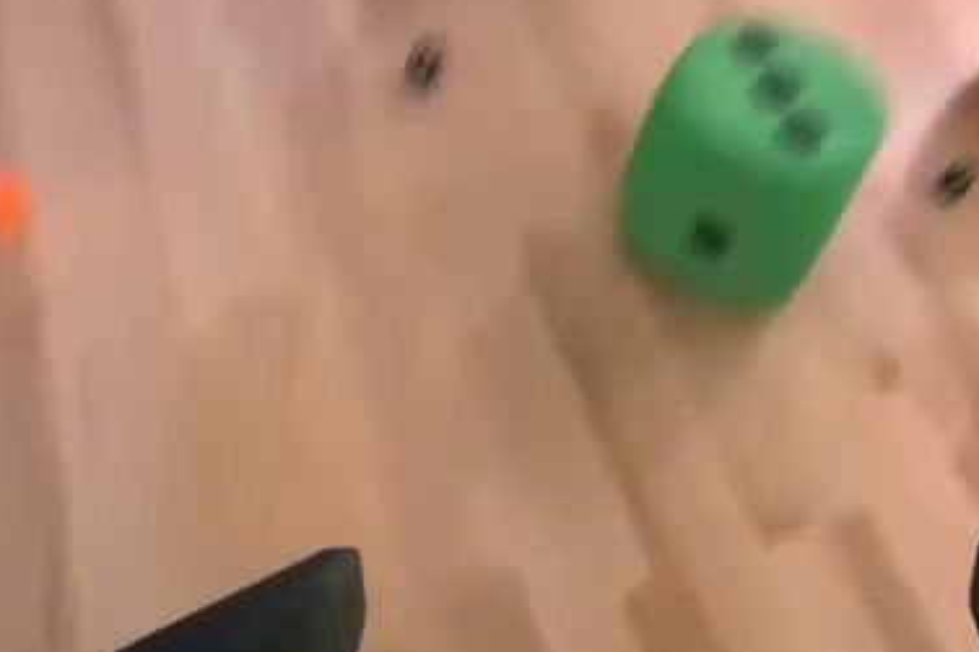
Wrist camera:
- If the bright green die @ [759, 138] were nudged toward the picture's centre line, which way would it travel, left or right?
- left
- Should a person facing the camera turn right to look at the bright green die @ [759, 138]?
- no
